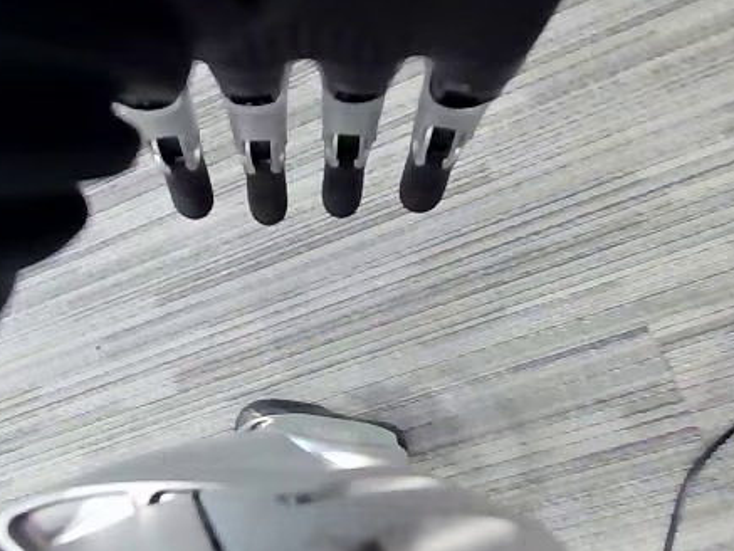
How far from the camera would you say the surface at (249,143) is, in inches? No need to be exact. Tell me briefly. The z-distance from the camera to the surface at (249,143) is 6 in.
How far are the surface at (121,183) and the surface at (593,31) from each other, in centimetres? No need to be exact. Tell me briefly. The surface at (121,183) and the surface at (593,31) sit about 62 cm from each other.
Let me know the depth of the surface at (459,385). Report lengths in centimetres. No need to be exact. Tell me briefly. Measured from the camera, the surface at (459,385) is 55 cm away.
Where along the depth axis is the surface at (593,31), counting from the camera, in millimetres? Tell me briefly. The surface at (593,31) sits 596 mm from the camera.
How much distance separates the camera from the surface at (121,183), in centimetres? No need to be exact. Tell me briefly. The surface at (121,183) sits 68 cm from the camera.
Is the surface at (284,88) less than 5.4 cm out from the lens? no
